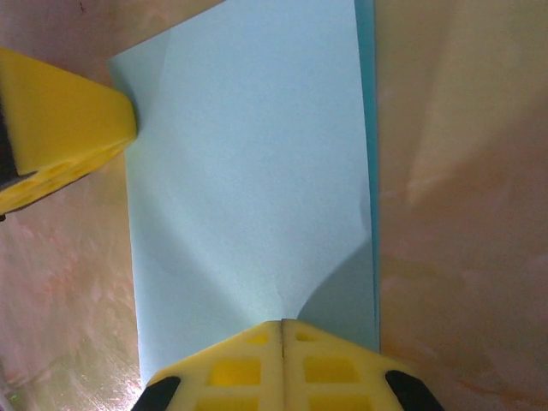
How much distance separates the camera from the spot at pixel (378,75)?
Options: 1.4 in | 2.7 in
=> 2.7 in
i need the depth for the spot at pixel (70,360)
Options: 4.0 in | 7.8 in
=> 7.8 in
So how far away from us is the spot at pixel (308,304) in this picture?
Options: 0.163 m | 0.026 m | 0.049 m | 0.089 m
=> 0.089 m
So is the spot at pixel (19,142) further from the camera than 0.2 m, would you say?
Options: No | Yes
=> No
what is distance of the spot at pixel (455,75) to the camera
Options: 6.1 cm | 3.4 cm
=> 6.1 cm
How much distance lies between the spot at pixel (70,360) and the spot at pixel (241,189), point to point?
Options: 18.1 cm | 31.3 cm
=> 18.1 cm
